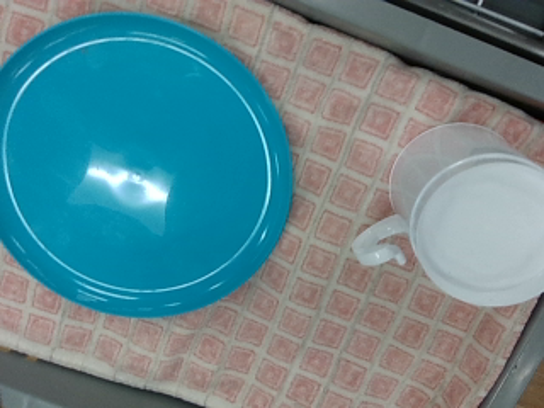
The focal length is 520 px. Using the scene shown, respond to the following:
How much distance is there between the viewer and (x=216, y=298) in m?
0.315

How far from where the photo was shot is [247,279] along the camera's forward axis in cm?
31.1

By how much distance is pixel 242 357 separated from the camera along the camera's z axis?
33.7 centimetres

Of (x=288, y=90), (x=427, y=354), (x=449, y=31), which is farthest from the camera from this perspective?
(x=427, y=354)

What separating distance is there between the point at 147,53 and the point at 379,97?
0.417ft

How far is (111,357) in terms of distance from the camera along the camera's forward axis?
1.109 feet

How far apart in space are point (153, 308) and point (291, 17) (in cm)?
18.6

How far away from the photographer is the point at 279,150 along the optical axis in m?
0.290

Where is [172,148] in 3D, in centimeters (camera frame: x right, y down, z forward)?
(-6.1, -3.1, 29.5)

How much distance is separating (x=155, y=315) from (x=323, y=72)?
175 mm

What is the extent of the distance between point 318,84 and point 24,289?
8.71 inches

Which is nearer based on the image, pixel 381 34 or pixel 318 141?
pixel 381 34

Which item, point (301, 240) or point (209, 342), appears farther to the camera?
point (209, 342)

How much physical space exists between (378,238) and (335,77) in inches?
3.63

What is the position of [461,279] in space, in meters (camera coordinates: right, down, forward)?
(0.080, 0.034, 0.231)

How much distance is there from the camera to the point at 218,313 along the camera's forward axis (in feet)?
1.084

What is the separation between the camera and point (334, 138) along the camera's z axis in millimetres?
294

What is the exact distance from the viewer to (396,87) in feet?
0.903

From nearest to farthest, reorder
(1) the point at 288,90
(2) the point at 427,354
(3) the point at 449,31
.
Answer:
(3) the point at 449,31 < (1) the point at 288,90 < (2) the point at 427,354

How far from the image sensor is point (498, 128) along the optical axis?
0.280 metres

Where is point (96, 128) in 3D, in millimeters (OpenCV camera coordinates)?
(-103, -42, 292)

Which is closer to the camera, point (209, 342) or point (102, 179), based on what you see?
point (102, 179)

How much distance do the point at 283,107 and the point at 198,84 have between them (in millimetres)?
48
